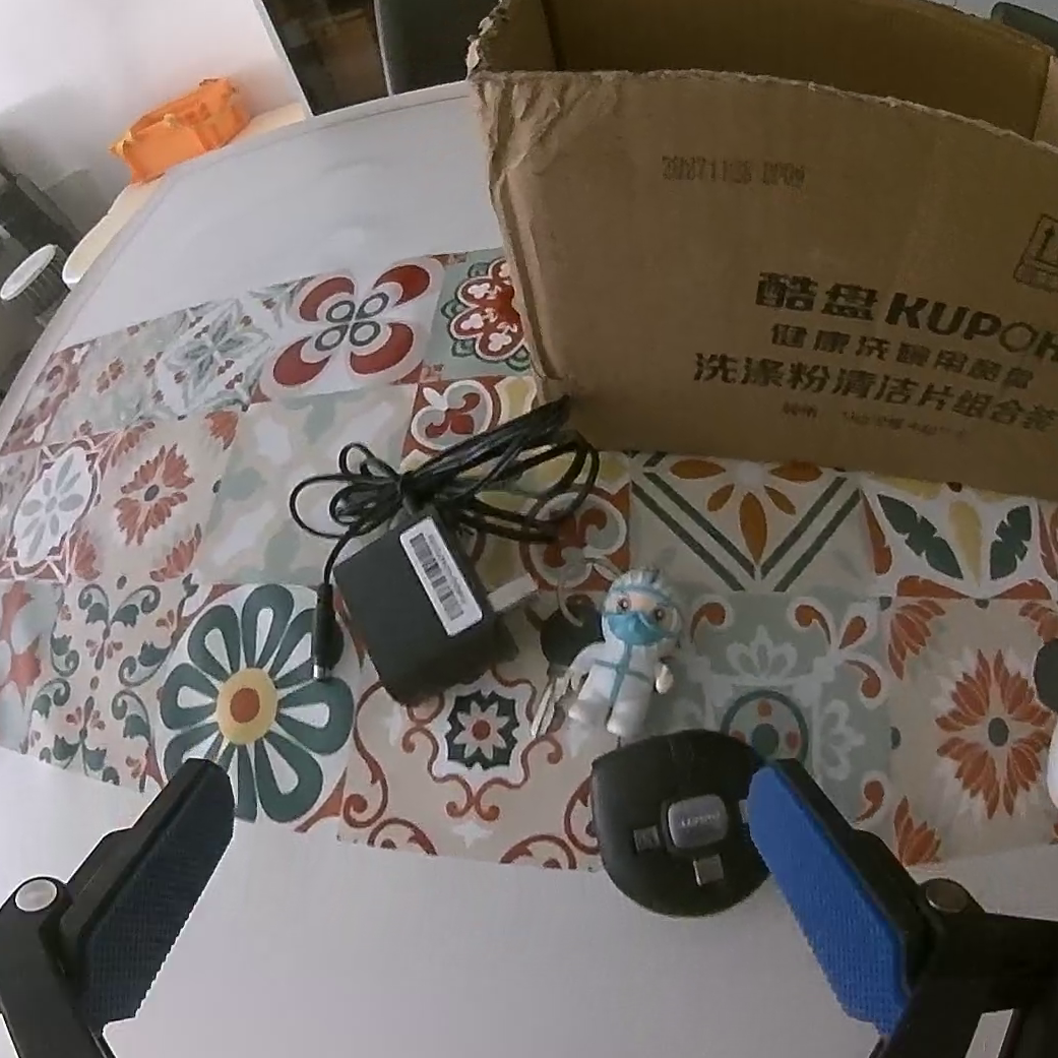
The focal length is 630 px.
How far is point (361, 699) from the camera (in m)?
0.215
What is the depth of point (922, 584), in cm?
18.7
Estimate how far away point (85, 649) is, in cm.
25.3
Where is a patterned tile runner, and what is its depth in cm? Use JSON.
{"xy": [122, 623], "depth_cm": 25.3}
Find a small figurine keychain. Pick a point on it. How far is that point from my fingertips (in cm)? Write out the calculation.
Where the fingertips would meet: pixel (490, 750), depth: about 13.1 cm
Small figurine keychain: pixel (619, 669), depth: about 18.1 cm
Ahead = object depth - fingertip depth = 18.1 - 13.1 = 5.0 cm
Right of the fingertips: about 3.8 cm
Down from the fingertips: about -1.1 cm
Straight-line distance = sqrt(ahead^2 + right^2 + down^2) = sqrt(5.0^2 + 3.8^2 + (-1.1)^2) = 6.4 cm
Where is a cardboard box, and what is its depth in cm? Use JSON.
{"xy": [800, 220], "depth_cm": 11.6}
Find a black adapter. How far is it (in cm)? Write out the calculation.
Pixel: (422, 614)
Edges: (380, 535), (459, 682)
Apparent size = sqrt((459 - 380)^2 + (682 - 535)^2) = 167 px
Actual size: about 5.4 cm
Depth = focal length * actual size / apparent size = 630 * 5.4 / 167 = 20.4 cm
